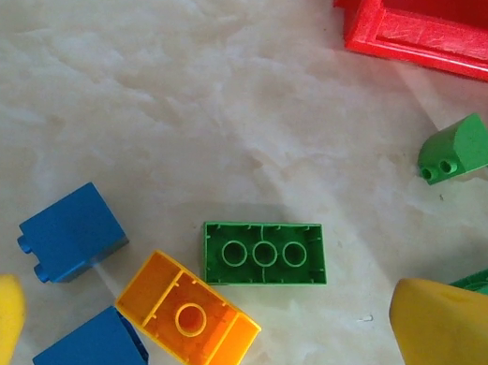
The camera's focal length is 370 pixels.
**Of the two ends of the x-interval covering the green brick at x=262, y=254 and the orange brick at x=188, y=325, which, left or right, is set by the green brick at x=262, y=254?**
right

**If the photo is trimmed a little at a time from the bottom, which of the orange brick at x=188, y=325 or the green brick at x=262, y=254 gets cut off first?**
the orange brick

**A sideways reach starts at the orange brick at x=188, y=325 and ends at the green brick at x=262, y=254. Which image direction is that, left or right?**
right

